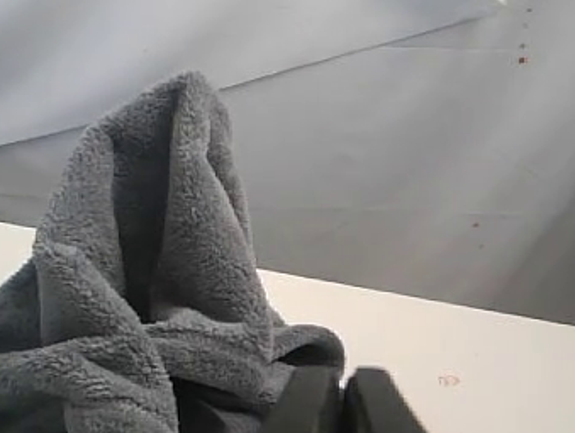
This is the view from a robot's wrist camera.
### Does point (260, 153) sit beyond the 9 feet mark from the camera? (Y/N)
N

### Does point (401, 133) sit beyond the 3.2 feet mark from the camera? (Y/N)
Y

### Does point (360, 235) sit beyond the 10 feet mark from the camera? (Y/N)
N

### Does point (251, 420) sit beyond the 0.6 feet mark from the camera? (Y/N)
Y

### Does point (0, 185) sit beyond the 2.6 feet mark from the camera? (Y/N)
Y

### Does point (438, 394) sit beyond the 1 foot mark from the camera? (Y/N)
Y

### distance camera point (44, 345)
1.4 feet

### What's the straight distance from point (438, 394) over to point (260, 153)?
2.4 feet

